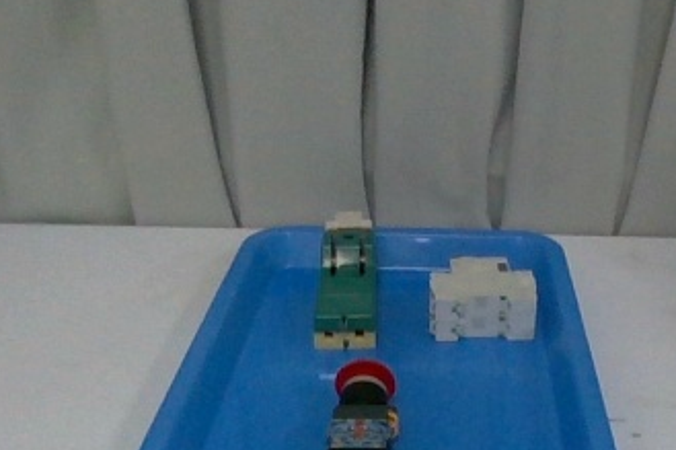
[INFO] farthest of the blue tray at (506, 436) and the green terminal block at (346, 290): green terminal block
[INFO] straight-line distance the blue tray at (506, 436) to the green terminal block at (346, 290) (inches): 7.0
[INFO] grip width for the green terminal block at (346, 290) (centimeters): 4.4
